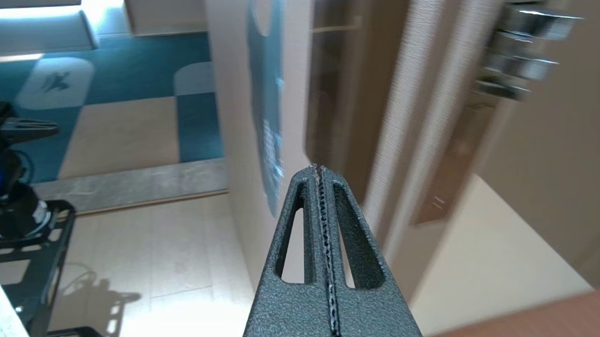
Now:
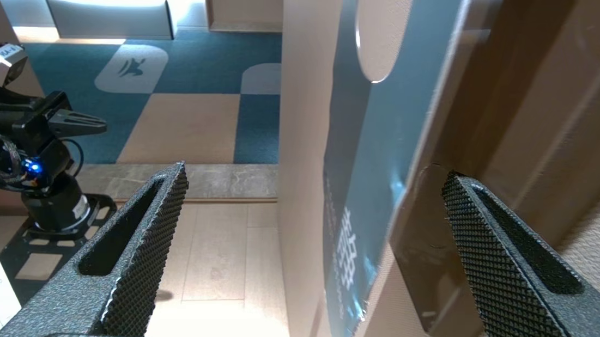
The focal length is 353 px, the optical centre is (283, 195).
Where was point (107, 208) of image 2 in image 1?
[67, 211]
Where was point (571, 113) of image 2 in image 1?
[360, 41]
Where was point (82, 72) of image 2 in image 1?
[1, 92]
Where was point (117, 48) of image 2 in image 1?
[34, 63]
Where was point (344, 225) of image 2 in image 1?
[266, 129]
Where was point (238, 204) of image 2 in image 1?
[191, 200]
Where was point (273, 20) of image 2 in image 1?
[196, 21]
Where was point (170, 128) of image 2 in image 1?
[109, 138]
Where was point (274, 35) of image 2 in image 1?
[200, 34]
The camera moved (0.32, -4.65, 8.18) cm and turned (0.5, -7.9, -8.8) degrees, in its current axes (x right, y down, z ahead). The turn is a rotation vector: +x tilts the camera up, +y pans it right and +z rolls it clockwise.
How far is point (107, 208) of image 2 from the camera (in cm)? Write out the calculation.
Same point in image 1: (67, 211)
Lens distortion: small
Without the rotation = (67, 211) rotated by (-0.5, 7.9, 8.8) degrees = (129, 185)
Parallax in y = 185 − 208 = -23 px
Pixels from centre = 185 − 195 = -10 px
Depth = (focal length × move down − pixels from centre × move ahead) / parallax = (353 × (-4.65) − (-10) × 8.18) / (-23) = (-1641.45 − (-81.8)) / (-23) = -1559.65 / (-23) = 67.8 cm
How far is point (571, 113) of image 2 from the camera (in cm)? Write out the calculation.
Same point in image 1: (360, 41)
Lens distortion: small
Without the rotation = (360, 41) rotated by (-0.5, 7.9, 8.8) degrees = (436, 56)
Parallax in x = 436 − 571 = -135 px
Pixels from centre = 436 − 283 = 153 px
Depth = (focal length × move right − pixels from centre × move ahead) / parallax = (353 × 0.32 − 153 × 8.18) / (-135) = (112.96 − 1251.54) / (-135) = -1138.58 / (-135) = 8.4 cm
